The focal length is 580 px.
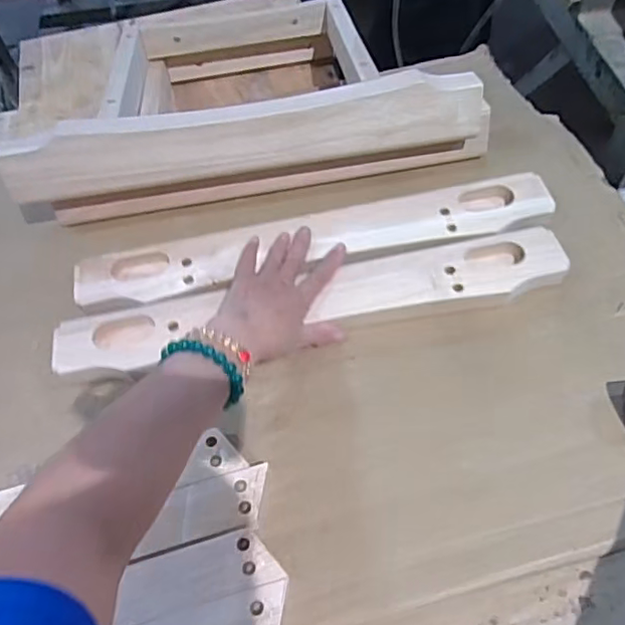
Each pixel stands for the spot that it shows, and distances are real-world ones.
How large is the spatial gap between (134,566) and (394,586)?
7.61 inches

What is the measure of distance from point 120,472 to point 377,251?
351 mm

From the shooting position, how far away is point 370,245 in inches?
22.83

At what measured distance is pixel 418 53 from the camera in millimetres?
1110

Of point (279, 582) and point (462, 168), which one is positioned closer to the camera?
point (279, 582)

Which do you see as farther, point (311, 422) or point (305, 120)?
point (305, 120)

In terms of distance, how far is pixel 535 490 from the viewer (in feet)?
1.536

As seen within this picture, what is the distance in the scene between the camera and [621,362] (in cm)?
51.5

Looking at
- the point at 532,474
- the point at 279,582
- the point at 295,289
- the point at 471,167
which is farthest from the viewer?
the point at 471,167

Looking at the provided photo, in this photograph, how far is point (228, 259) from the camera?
1.911 ft

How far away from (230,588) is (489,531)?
0.203 meters

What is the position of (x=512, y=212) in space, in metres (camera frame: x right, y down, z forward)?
(0.203, -0.101, 0.588)

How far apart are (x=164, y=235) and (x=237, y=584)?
38.9 cm

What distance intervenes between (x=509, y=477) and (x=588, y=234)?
265mm

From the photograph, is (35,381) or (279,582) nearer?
(279,582)

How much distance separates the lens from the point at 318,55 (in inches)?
33.06

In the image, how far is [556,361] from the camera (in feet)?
1.715

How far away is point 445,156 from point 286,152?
0.641ft

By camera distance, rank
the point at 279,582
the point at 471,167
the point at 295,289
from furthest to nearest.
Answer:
the point at 471,167
the point at 295,289
the point at 279,582

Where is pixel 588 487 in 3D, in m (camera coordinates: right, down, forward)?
(0.218, 0.139, 0.460)

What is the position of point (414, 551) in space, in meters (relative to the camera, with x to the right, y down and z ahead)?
(0.079, 0.185, 0.452)

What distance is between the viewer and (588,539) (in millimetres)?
439

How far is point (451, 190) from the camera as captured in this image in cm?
61.7
